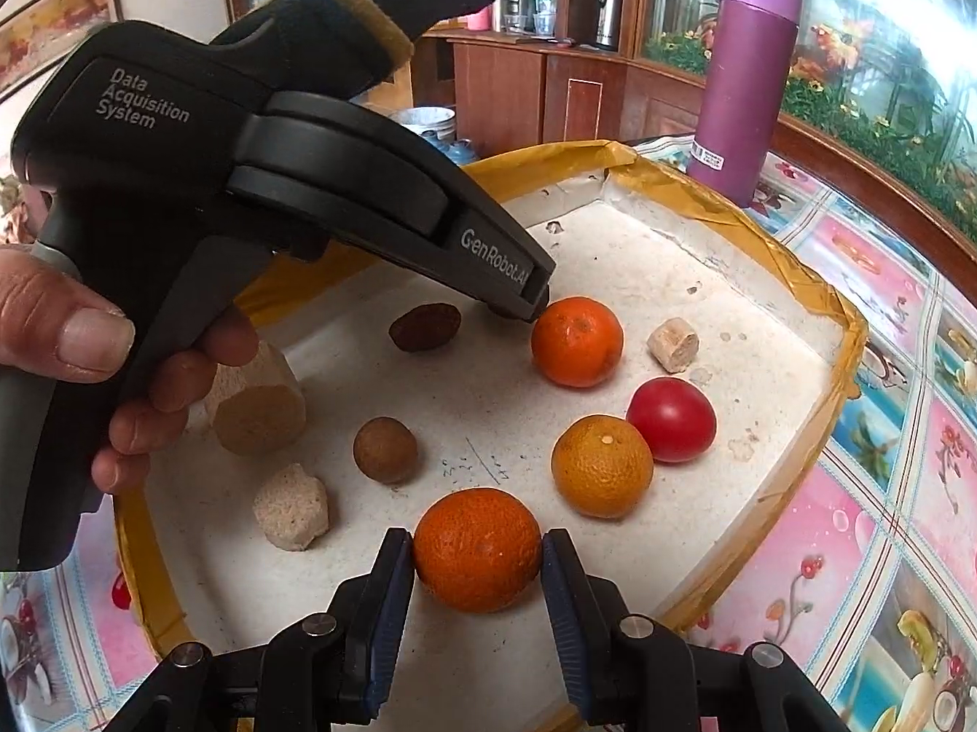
Trimming the image from the bottom edge upward, which of the tall purple flask seen at column 756, row 101 or the large orange seen at column 476, row 542 stays visible longer?
Answer: The tall purple flask.
Turn the image a quarter turn anticlockwise: which of the tall purple flask seen at column 756, row 101 or the large orange seen at column 476, row 542 is then nearer the right-hand edge?
Answer: The large orange.
If the left half of the photo were blacked out, could you still see the tall purple flask seen at column 756, row 101?
Answer: Yes.
If the arm on the image's right takes whichever of the two is further right, which does it take, the large orange seen at column 476, row 542 or the tall purple flask seen at column 756, row 101?
Answer: The tall purple flask.
